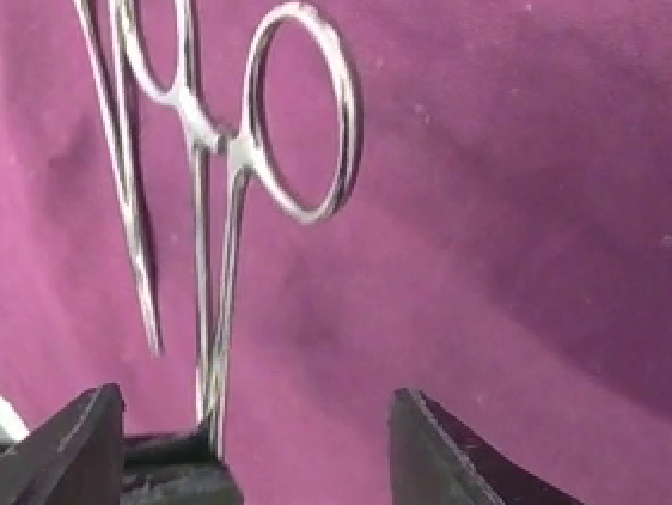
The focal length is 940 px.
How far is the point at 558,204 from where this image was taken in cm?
15.4

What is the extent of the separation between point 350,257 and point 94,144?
0.089 meters

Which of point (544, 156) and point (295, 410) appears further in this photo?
point (295, 410)

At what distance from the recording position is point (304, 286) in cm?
20.4

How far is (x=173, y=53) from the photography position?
20.9cm

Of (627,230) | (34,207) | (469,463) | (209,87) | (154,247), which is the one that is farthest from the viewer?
(34,207)

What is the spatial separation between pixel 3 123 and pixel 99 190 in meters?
0.047

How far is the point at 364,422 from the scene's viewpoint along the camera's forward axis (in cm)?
20.6

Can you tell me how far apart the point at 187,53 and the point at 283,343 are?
0.223 feet

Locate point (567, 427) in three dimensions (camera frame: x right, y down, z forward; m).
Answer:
(0.041, 0.031, 0.168)

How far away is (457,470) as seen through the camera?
10.6cm

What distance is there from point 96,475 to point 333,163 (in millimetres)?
85

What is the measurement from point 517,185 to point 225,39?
7.3cm

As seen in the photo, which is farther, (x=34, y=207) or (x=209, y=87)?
(x=34, y=207)

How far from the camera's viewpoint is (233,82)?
199 millimetres

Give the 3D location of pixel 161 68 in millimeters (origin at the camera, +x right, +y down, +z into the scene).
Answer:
(-40, -42, 214)

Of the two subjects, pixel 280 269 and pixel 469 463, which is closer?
pixel 469 463

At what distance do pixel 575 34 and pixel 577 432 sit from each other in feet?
0.223

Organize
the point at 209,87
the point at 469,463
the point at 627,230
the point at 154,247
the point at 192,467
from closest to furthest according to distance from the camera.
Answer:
the point at 469,463 → the point at 627,230 → the point at 192,467 → the point at 209,87 → the point at 154,247

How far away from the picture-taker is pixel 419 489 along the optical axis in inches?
4.73

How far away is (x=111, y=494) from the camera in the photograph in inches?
5.22

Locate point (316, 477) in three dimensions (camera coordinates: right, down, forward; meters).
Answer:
(-0.005, 0.054, 0.225)

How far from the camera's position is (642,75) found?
0.138m
